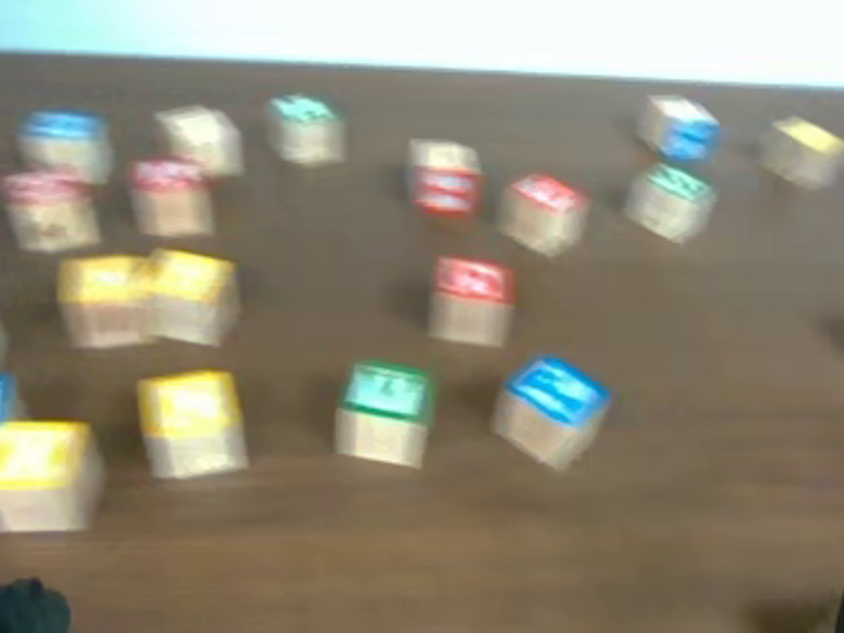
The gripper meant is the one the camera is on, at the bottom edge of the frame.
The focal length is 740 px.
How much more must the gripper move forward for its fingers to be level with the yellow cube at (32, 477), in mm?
149 mm
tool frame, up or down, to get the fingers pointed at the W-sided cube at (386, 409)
down
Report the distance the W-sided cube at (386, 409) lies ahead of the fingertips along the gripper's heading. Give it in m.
0.195 m
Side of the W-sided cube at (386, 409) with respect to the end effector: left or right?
left
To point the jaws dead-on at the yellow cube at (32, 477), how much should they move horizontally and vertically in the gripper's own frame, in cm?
left: 14.5 cm, down: 8.5 cm
